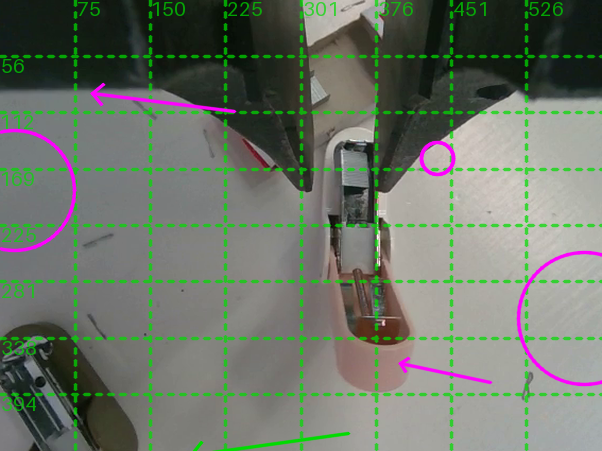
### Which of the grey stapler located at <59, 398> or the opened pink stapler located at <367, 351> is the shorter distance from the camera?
the opened pink stapler

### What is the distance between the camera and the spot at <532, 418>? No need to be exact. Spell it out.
nineteen centimetres

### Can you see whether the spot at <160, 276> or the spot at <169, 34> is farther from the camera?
the spot at <160, 276>

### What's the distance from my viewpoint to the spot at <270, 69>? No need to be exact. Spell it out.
six centimetres

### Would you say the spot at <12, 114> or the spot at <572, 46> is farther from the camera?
the spot at <12, 114>

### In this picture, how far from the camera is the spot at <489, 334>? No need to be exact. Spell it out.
nineteen centimetres

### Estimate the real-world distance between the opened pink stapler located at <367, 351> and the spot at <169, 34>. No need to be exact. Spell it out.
ten centimetres

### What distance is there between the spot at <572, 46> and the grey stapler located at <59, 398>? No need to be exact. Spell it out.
nineteen centimetres

